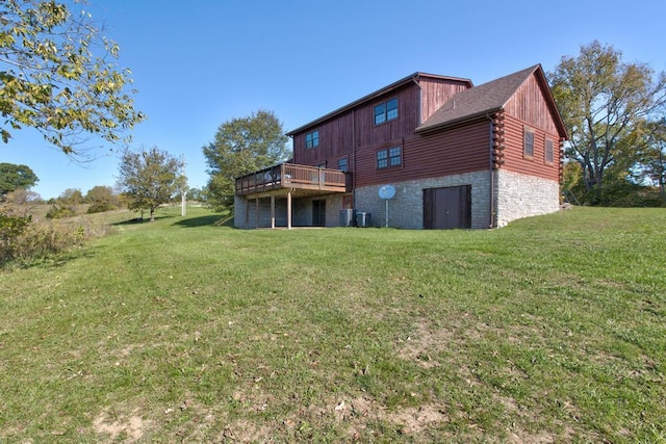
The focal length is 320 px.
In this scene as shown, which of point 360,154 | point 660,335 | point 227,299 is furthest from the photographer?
point 360,154

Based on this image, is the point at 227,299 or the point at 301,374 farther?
the point at 227,299

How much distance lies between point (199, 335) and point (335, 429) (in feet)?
7.06

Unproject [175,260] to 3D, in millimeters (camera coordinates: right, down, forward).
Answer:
(-3688, 901, 7559)

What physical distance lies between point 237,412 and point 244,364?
66 cm

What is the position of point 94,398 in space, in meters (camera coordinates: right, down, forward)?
(-1.93, 1.43, 2.62)

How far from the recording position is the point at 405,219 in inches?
627

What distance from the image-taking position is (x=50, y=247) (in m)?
9.61

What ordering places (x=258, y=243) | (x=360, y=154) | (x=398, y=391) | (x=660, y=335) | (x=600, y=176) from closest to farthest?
(x=398, y=391), (x=660, y=335), (x=258, y=243), (x=360, y=154), (x=600, y=176)

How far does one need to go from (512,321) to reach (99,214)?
43.4 m

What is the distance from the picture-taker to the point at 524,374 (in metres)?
2.66

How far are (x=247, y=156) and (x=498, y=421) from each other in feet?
103

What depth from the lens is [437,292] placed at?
458 centimetres

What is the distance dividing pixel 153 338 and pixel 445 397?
125 inches

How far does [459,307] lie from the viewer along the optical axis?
4.05 m

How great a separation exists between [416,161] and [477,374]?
537 inches

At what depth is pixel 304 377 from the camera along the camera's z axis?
2.78 meters

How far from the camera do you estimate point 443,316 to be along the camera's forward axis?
3832mm

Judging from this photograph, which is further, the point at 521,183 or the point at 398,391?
the point at 521,183

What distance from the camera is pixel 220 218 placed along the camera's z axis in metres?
31.4

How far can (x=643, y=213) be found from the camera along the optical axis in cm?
1287

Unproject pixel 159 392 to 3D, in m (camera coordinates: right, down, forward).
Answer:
(-1.42, 1.40, 2.65)

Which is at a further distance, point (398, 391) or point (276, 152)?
point (276, 152)
